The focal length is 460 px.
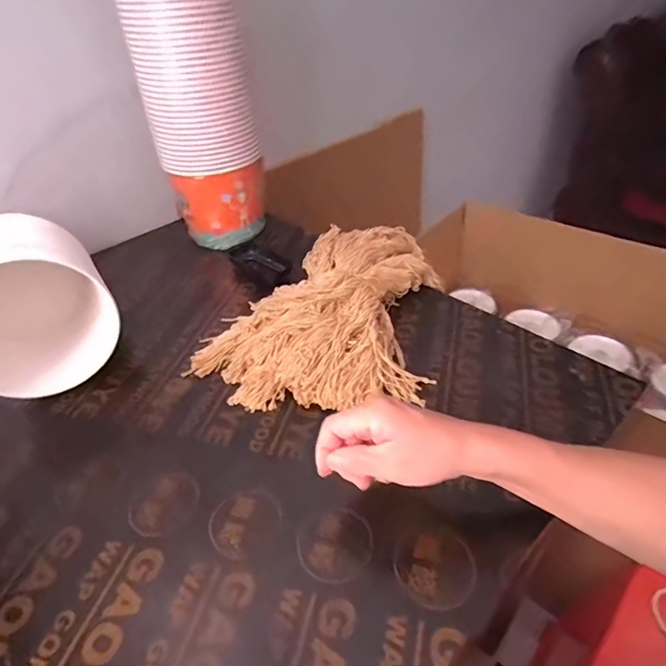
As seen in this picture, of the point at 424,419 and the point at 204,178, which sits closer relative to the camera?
the point at 424,419

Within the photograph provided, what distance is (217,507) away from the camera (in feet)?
1.380

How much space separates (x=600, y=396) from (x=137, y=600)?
0.477 metres

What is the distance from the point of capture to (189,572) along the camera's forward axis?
1.232ft

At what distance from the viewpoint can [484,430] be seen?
0.346m

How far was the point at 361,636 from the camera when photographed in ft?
1.103

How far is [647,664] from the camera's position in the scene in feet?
1.952

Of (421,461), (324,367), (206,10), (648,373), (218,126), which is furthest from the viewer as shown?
(648,373)

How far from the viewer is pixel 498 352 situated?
556 mm

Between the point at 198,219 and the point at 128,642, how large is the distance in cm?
60.4

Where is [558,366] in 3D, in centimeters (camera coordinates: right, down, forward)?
(25.8, 3.8, 52.9)

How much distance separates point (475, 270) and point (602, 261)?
339 mm

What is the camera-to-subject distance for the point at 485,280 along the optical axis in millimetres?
1327

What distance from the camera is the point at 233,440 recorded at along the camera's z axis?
0.478m

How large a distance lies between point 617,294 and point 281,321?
0.945 metres

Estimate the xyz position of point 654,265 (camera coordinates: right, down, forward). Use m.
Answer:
(0.667, -0.139, 0.961)

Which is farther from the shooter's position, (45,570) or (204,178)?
(204,178)

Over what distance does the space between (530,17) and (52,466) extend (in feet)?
2.904

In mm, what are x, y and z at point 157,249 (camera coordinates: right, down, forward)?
(-295, -140, 775)

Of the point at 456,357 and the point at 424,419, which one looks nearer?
the point at 424,419

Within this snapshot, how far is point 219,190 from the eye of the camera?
743 mm

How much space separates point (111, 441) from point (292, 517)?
0.716 feet

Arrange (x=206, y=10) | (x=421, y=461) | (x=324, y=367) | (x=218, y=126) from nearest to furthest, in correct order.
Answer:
1. (x=421, y=461)
2. (x=324, y=367)
3. (x=206, y=10)
4. (x=218, y=126)
